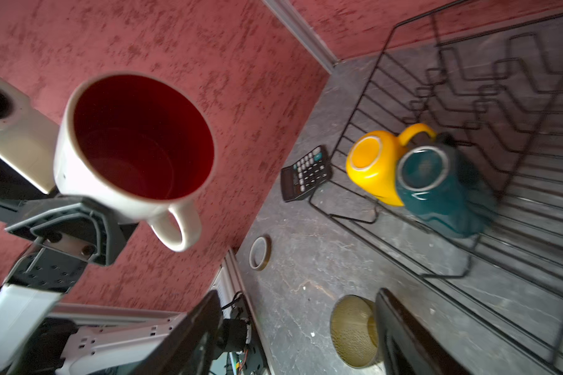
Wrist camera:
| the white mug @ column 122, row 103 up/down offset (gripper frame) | 67 millimetres up. |
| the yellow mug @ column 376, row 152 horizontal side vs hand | Right. |
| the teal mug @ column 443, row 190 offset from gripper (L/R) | 139 millimetres right. |
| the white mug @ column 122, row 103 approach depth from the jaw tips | 100 millimetres. |
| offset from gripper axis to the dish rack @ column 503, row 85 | 308 millimetres right, 68 millimetres up. |
